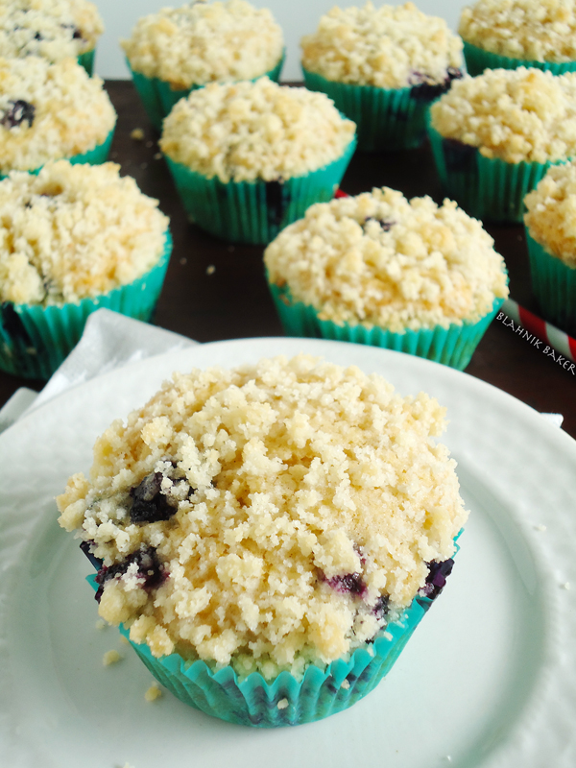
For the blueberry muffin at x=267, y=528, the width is 7.4 centimetres.
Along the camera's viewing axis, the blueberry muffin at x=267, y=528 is 19.4 centimetres out.
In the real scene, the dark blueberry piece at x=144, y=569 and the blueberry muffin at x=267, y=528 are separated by 2.5 centimetres, point to point.
